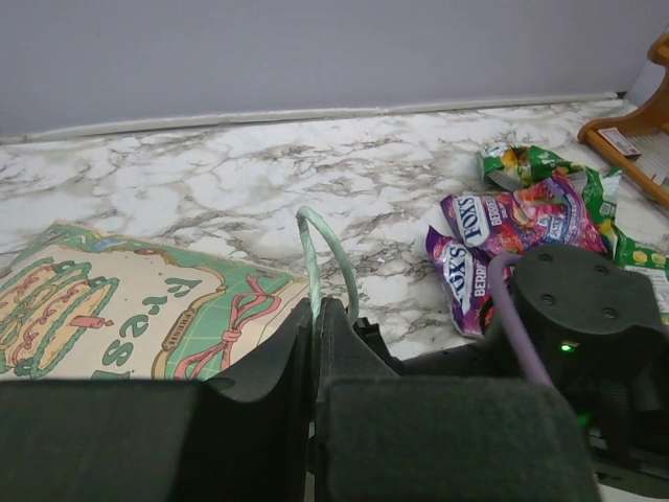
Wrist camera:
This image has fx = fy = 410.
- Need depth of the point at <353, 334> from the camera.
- The point at <353, 334> sits about 10.5 cm away.
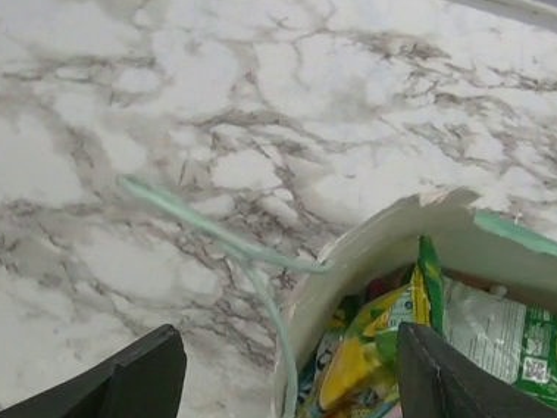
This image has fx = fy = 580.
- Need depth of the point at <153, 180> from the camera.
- The point at <153, 180> sits about 48.9 cm away.
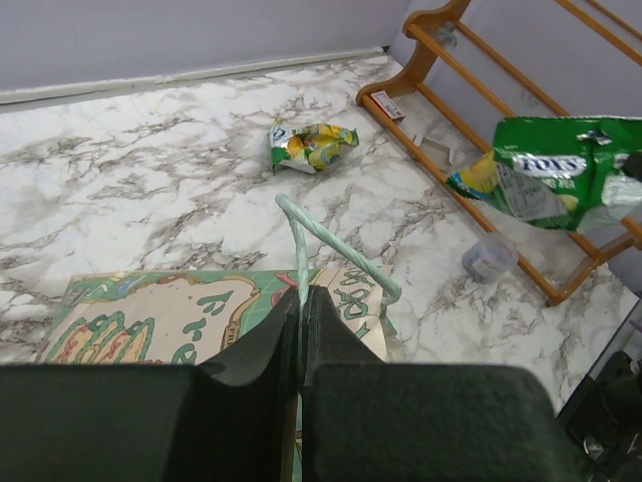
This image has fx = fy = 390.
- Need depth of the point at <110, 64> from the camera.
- The point at <110, 64> sits about 57.3 cm away.
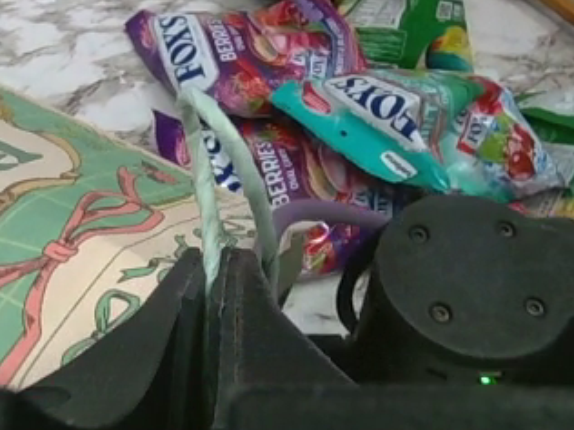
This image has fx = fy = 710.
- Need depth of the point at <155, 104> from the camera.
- The point at <155, 104> sits about 48.8 cm away.
